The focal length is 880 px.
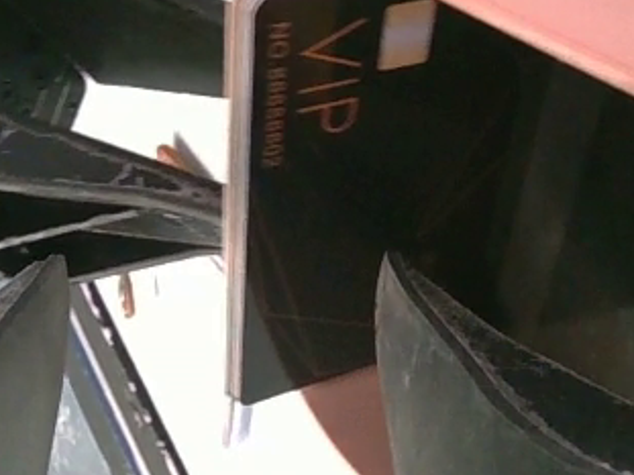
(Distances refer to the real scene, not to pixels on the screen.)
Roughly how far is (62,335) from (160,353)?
261mm

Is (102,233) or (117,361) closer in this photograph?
(102,233)

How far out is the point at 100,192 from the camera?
17.5cm

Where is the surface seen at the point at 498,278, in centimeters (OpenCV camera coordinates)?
(3.4, 0.8, 17.4)

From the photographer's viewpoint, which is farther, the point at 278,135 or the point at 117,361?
the point at 117,361

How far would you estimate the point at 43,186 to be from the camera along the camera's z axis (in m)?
0.169

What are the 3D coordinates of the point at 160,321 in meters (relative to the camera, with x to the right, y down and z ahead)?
(-0.069, 0.036, 0.379)

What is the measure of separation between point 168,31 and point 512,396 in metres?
0.126

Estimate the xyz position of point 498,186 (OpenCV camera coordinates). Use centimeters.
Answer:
(3.3, -1.0, 16.4)

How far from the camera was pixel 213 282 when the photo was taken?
306 mm

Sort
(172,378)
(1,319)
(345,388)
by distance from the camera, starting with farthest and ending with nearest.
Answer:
(172,378), (345,388), (1,319)

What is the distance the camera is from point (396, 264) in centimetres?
14.2

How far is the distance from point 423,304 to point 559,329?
0.178 ft

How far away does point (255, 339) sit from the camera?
160 mm

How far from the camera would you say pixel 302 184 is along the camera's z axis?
0.143 meters

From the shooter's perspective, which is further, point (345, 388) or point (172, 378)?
point (172, 378)

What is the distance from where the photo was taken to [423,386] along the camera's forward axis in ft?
0.386

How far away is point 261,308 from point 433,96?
0.047 metres

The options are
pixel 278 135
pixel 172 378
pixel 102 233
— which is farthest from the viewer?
pixel 172 378

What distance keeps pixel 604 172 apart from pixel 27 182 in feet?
0.345

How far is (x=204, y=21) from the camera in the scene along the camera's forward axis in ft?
0.605

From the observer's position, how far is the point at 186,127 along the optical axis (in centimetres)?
29.0
